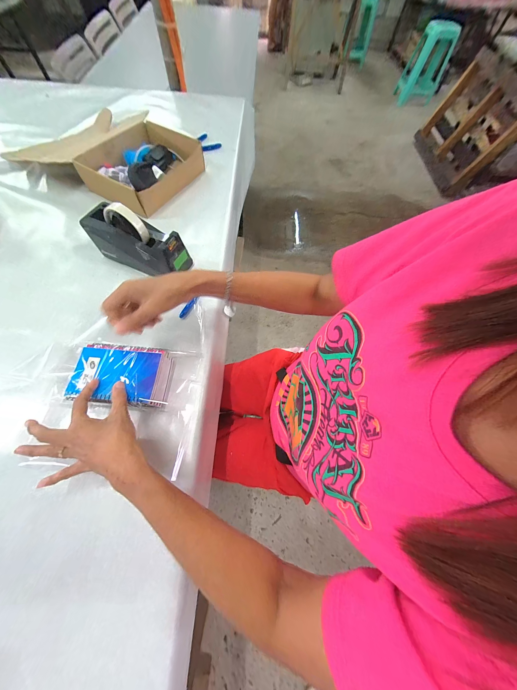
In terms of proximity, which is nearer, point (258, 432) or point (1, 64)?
point (258, 432)

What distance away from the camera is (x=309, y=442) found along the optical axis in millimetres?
263

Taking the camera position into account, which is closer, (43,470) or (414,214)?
(43,470)

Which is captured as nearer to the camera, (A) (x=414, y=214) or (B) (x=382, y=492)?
(B) (x=382, y=492)

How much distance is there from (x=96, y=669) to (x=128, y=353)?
0.378 metres

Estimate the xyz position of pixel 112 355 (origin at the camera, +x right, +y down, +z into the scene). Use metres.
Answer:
(-0.239, 0.018, 0.356)

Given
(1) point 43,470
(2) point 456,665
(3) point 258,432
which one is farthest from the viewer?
(3) point 258,432

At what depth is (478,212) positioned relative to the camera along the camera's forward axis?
0.164m

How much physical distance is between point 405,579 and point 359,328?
20.3cm

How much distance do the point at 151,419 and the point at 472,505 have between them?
0.392 meters

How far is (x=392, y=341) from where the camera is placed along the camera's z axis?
0.629 feet

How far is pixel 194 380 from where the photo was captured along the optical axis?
396 millimetres

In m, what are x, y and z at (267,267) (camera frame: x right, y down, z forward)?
(0.057, -0.514, 1.447)

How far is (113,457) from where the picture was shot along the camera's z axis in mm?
247

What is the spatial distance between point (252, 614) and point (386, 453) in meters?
0.197

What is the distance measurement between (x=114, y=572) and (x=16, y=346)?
1.397 ft

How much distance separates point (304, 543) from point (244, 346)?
943 mm

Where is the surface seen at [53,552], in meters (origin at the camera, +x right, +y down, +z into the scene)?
(-0.274, 0.278, 0.291)

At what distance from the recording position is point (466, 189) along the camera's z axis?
1.525 m

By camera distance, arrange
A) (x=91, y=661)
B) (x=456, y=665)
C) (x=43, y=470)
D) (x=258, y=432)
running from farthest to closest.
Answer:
(x=258, y=432)
(x=43, y=470)
(x=91, y=661)
(x=456, y=665)

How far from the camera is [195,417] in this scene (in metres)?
0.377

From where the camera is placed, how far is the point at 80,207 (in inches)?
22.26

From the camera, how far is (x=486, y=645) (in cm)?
11.3
